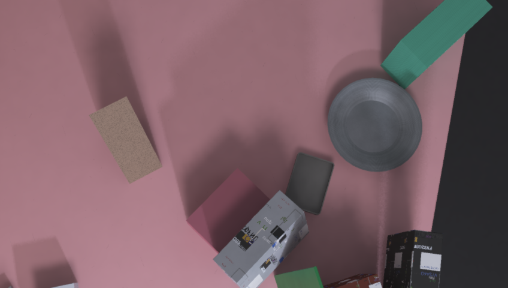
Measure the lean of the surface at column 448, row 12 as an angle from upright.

90°

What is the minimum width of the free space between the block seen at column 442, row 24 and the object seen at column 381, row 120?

0.6 cm

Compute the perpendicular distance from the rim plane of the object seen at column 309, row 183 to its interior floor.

0.9 cm

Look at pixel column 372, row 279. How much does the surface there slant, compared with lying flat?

1°

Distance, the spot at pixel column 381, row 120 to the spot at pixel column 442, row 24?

18.0 cm

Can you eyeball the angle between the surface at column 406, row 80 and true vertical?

0°

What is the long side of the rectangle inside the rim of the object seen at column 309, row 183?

8.2 cm

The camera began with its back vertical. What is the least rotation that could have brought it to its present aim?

79°

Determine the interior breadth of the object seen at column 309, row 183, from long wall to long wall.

5.7 cm

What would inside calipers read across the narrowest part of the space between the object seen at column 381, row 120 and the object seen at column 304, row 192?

1.7 cm

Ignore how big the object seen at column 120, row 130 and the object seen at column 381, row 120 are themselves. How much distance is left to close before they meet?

26.4 cm

